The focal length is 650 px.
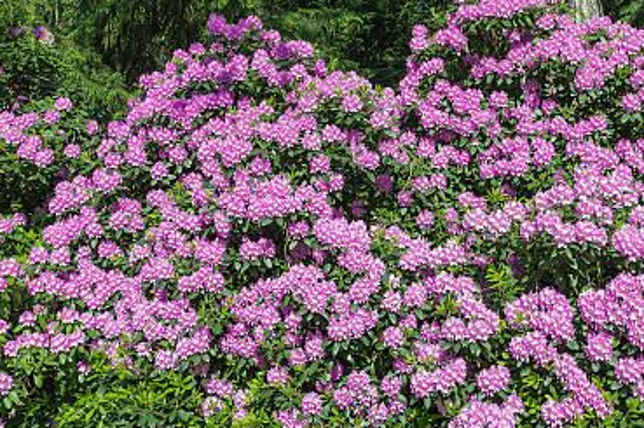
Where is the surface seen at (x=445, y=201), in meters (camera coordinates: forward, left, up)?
(4.46, -0.87, 0.09)

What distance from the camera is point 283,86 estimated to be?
5.09 meters

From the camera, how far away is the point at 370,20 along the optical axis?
1123 cm

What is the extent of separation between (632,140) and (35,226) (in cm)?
457

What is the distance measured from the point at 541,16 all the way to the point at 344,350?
284 centimetres

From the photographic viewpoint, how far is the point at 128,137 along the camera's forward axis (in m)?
5.22

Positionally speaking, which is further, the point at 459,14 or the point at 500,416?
the point at 459,14

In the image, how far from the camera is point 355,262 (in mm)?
4048

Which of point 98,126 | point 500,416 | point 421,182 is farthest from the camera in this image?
point 98,126

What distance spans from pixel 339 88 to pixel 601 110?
6.28 ft

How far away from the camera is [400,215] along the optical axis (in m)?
4.50

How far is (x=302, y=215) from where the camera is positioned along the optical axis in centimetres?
427

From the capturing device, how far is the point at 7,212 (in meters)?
5.41

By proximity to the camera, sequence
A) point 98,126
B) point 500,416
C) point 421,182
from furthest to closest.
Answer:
point 98,126 → point 421,182 → point 500,416

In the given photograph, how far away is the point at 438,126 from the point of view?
456cm

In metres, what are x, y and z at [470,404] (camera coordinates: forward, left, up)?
(3.60, -0.83, -1.05)

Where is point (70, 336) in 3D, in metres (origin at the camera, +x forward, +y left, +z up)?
(4.53, 1.64, -0.79)

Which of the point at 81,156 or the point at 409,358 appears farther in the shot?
the point at 81,156

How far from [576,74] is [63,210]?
3.86m

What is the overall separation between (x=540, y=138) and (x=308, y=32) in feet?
15.9

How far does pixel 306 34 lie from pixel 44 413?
5582mm

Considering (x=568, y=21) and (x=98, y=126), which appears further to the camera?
(x=98, y=126)

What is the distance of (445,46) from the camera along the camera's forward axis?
485cm
